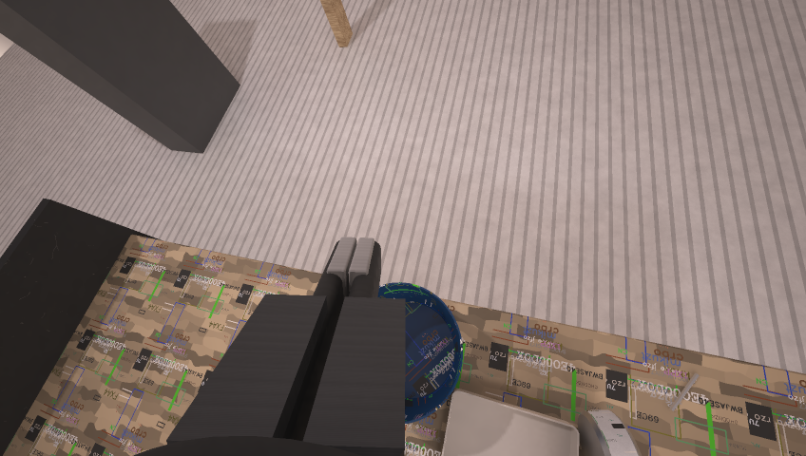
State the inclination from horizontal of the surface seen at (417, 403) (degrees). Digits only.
79

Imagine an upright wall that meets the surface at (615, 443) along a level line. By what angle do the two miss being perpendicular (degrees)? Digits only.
27

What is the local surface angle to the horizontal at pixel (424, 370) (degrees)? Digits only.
0

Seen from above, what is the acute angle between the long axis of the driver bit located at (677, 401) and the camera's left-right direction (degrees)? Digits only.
44

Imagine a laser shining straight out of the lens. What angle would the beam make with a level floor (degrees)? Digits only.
65

